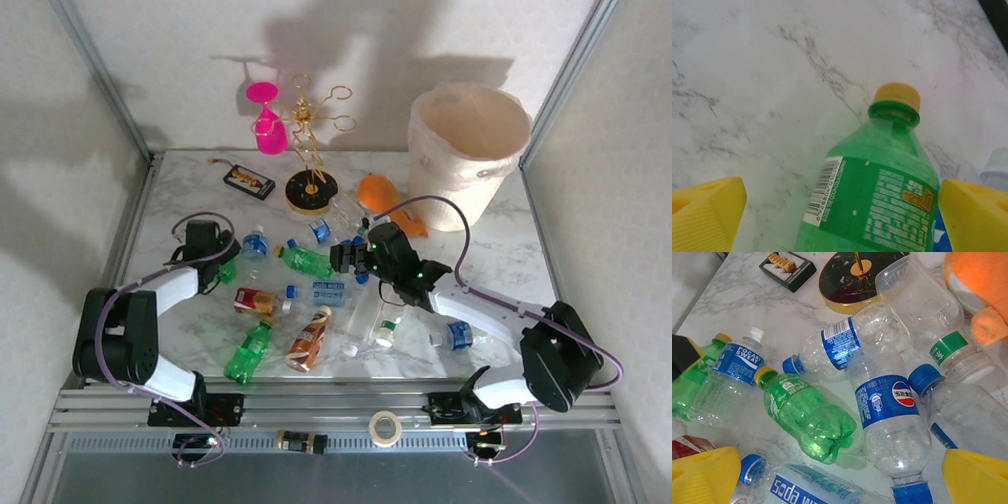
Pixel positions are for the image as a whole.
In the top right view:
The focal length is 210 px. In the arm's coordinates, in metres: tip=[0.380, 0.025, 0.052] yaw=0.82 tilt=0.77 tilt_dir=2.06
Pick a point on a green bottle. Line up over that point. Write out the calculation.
Green bottle: pixel (893, 157)
Going straight down, the gripper lands at: (841, 189)
Error right in the picture: about 0.018 m
Error up in the picture: about 0.014 m
Picture right, in the arm's axes = (cos(yaw), sin(yaw)) = (cos(0.82), sin(0.82)) = (0.682, 0.731)
Picture up, in the arm's axes = (-sin(yaw), cos(yaw)) = (-0.731, 0.682)
Move = error right * picture right + error up * picture up = 0.018 * (0.682, 0.731) + 0.014 * (-0.731, 0.682) = (0.002, 0.023) m
Target = tip + move = (0.380, 0.025) + (0.002, 0.023) = (0.382, 0.048) m
Distance to move = sqrt(0.002^2 + 0.023^2) = 0.023 m
Already lined up (within 0.02 m)? 0.023 >= 0.02, so no
